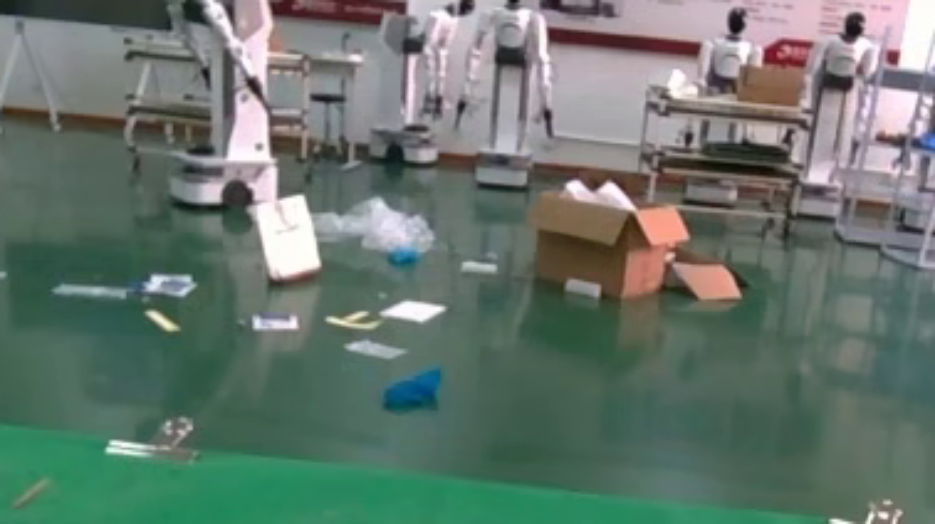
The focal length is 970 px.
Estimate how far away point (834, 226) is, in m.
6.618
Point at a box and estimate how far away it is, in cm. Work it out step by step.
Location: (612, 248)
Edge pixels: (536, 239), (666, 256)
Size in pixels = √((666 − 536)² + (256 − 239)²) = 131 px
True size ≈ 62.7 cm
Distance = focal length × true size / size in pixels = 970 × 62.7 / 131 = 464.3 cm
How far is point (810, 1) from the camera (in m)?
6.223
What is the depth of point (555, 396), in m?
3.248
